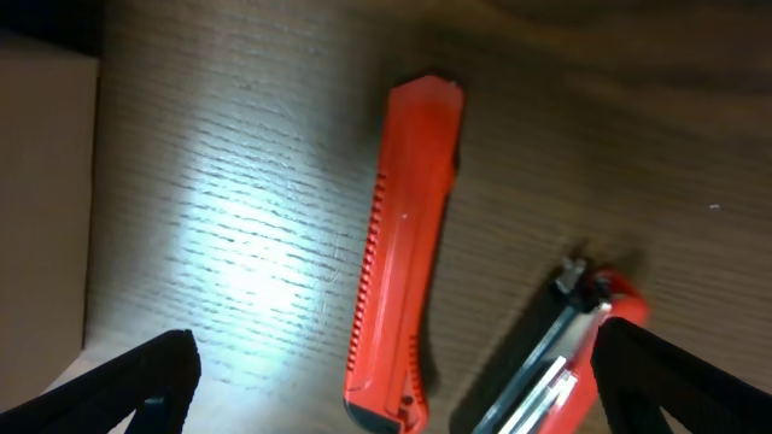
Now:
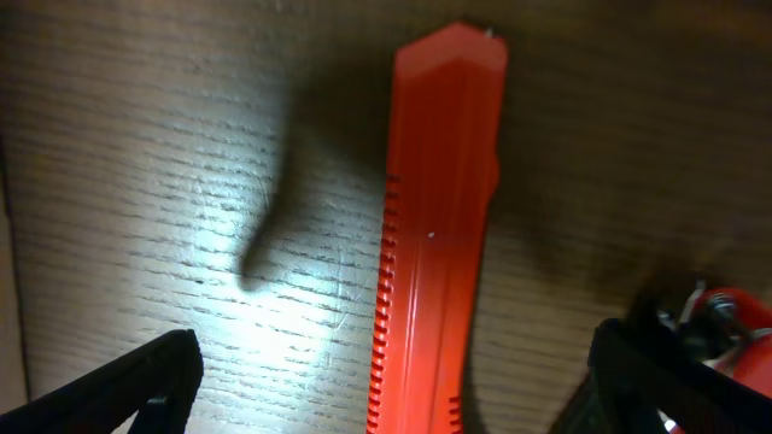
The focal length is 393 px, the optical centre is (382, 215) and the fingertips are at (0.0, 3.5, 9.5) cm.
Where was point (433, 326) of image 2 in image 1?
[402, 281]
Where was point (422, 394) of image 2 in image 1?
[391, 332]
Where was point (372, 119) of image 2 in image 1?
[369, 132]
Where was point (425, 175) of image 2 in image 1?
[403, 175]
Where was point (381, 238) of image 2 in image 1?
[370, 216]
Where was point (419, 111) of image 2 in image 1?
[402, 131]
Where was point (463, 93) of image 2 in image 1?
[432, 122]
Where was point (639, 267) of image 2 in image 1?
[548, 250]
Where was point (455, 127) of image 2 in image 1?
[425, 144]
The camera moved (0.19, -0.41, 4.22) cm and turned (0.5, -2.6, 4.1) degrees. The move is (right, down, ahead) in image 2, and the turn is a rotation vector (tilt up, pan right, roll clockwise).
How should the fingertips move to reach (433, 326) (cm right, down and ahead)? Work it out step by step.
Same point in image 1: (402, 281)
Lens distortion: small
Without the rotation = (402, 281) rotated by (-0.5, 2.6, -4.1) degrees = (425, 283)
Shift in y = 283 − 326 = -43 px
Pixels from centre = 283 − 215 = 68 px
Depth = (focal length × move down − pixels from centre × move ahead) / shift = (393 × (-0.41) − 68 × 4.22) / (-43) = (-161.13 − 286.96) / (-43) = -448.09 / (-43) = 10.4 cm
Right of the camera = (x − centre x) × depth / focal length = (433 − 382) × 10.4 / 393 = 1.3 cm
Down from the camera = (y − centre y) × depth / focal length = (326 − 215) × 10.4 / 393 = 2.9 cm
Offset = (right, down, depth) − fingertips = (1.3, 2.9, 10.4) − (0.0, 3.5, 9.5) = (1.3, -0.6, 0.9) cm
Would the fingertips close on that exact spot? maybe
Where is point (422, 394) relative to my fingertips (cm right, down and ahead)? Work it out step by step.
Same point in image 1: (391, 332)
Lens distortion: small
Without the rotation = (391, 332) rotated by (-0.5, 2.6, -4.1) degrees = (417, 334)
Shift in y = 334 − 394 = -60 px
Pixels from centre = 334 − 215 = 119 px
Depth = (focal length × move down − pixels from centre × move ahead) / shift = (393 × (-0.41) − 119 × 4.22) / (-60) = (-161.13 − 502.18) / (-60) = -663.31 / (-60) = 11.1 cm
Right of the camera = (x − centre x) × depth / focal length = (422 − 382) × 11.1 / 393 = 1.1 cm
Down from the camera = (y − centre y) × depth / focal length = (394 − 215) × 11.1 / 393 = 5.1 cm
Offset = (right, down, depth) − fingertips = (1.1, 5.1, 11.1) − (0.0, 3.5, 9.5) = (1.1, 1.6, 1.6) cm
Would the fingertips close on that exact spot? no
